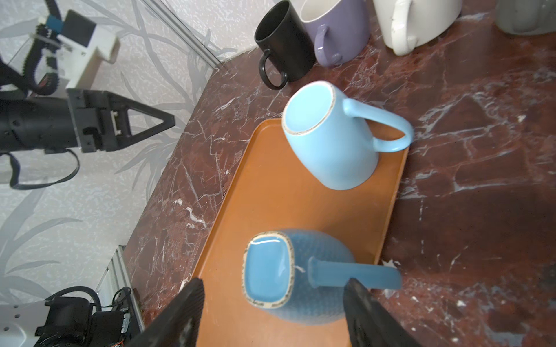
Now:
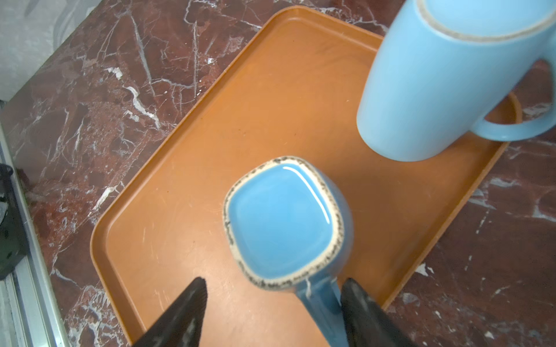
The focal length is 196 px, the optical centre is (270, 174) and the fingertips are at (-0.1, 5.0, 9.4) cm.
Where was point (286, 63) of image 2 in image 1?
[267, 154]
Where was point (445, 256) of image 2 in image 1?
[404, 247]
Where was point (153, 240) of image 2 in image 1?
[213, 308]
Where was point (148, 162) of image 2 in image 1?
[201, 253]
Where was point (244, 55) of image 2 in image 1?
[243, 160]
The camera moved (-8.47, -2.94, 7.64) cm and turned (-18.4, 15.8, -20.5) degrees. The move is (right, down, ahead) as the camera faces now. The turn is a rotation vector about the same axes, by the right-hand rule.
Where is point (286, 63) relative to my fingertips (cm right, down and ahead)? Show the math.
Match in image 1: (267, 154)
Lens distortion: small
Corrected for the turn = (267, 154) rotated by (18.4, -15.8, 20.5) degrees = (230, 74)
Disparity in x = 230 − 286 = -56 px
Pixels from centre = 230 − 270 = -40 px
Depth = (focal length × move right − pixels from centre × move ahead) ÷ disparity = (196 × (-8.47) − (-40) × 7.64) ÷ (-56) = (-1660.12 − (-305.6)) ÷ (-56) = -1354.52 ÷ (-56) = 24.2 cm
Right of the camera ≈ 1.9 cm
Down from the camera ≈ -13.0 cm
From the fingertips = (right, down, depth) − fingertips = (1.9, -13.0, 24.2) − (-0.1, 5.0, 9.4) = (2.0, -18.0, 14.8) cm
Is that point where the fingertips would close? no
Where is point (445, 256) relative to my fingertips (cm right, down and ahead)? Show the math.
Match in image 1: (404, 247)
Lens distortion: small
Corrected for the turn = (404, 247) rotated by (18.4, -15.8, 20.5) degrees = (313, 203)
Disparity in x = 313 − 445 = -132 px
Pixels from centre = 313 − 270 = 43 px
Depth = (focal length × move right − pixels from centre × move ahead) ÷ disparity = (196 × (-8.47) − 43 × 7.64) ÷ (-132) = (-1660.12 − 328.52) ÷ (-132) = -1988.64 ÷ (-132) = 15.1 cm
Right of the camera ≈ 13.5 cm
Down from the camera ≈ 5.9 cm
From the fingertips = (right, down, depth) − fingertips = (13.5, 5.9, 15.1) − (-0.1, 5.0, 9.4) = (13.6, 0.9, 5.7) cm
Is that point where the fingertips would close? no
